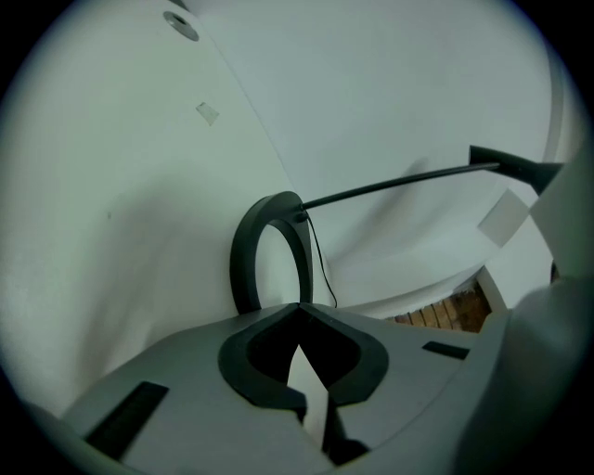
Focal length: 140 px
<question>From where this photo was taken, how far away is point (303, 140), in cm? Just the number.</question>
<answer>22.3</answer>
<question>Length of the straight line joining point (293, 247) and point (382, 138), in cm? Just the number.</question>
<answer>26.1</answer>
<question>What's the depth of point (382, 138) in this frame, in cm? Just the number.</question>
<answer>20.7</answer>
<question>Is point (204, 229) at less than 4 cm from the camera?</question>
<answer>No</answer>
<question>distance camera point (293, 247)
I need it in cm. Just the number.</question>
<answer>17.8</answer>
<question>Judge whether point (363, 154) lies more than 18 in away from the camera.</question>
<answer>No</answer>
